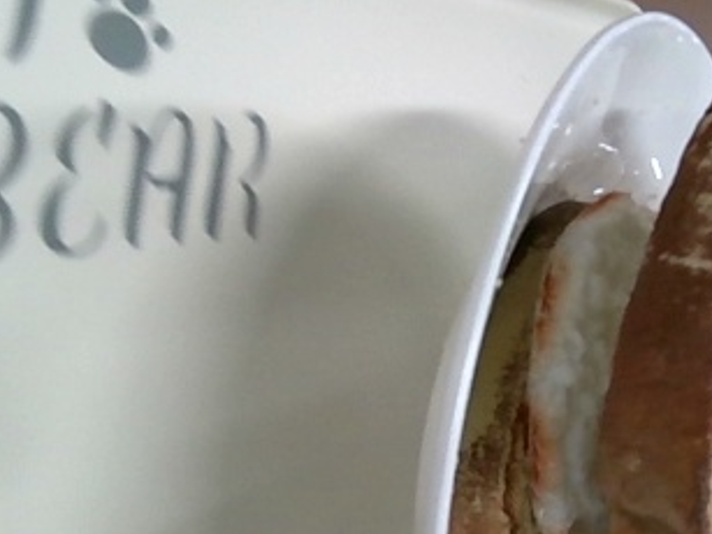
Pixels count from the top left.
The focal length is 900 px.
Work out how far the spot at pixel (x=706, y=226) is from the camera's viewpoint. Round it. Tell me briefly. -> 6 inches or so.
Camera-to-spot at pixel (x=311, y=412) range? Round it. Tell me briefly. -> Roughly 9 inches.
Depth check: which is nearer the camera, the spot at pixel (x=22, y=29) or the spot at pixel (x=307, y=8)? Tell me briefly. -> The spot at pixel (x=22, y=29) is the nearer one.
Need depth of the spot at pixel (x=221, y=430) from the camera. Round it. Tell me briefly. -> Depth: 8 inches.
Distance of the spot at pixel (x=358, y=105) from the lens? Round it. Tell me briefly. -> 10 inches, roughly.
